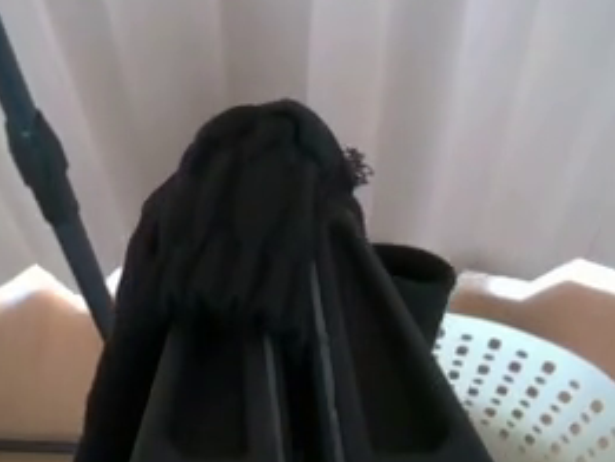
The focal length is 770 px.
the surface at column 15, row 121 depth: 18 in
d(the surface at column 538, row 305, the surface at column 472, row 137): 18 in
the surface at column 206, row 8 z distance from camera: 36 in
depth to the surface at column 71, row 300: 54 in
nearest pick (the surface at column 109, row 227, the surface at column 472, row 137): the surface at column 472, row 137
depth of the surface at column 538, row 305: 54 in
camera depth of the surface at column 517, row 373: 40 in
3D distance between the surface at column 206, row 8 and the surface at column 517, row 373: 24 in
